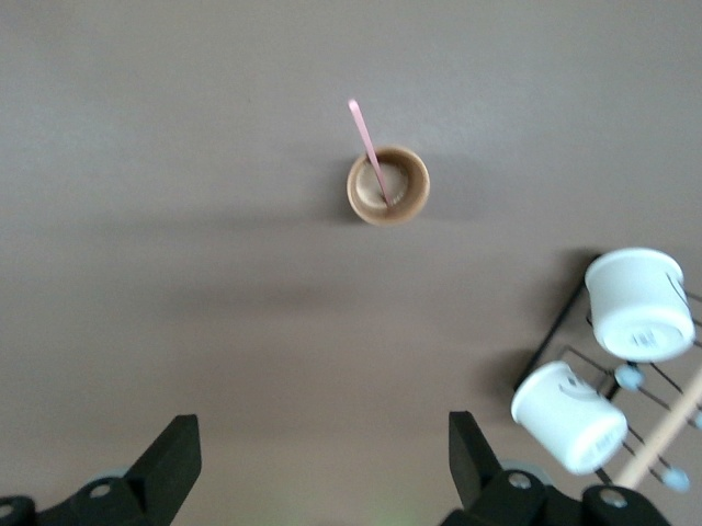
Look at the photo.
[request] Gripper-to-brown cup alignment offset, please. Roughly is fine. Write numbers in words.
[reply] seven centimetres right; eight centimetres up
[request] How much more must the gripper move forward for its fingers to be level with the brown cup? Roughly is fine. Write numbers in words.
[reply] thirty-three centimetres
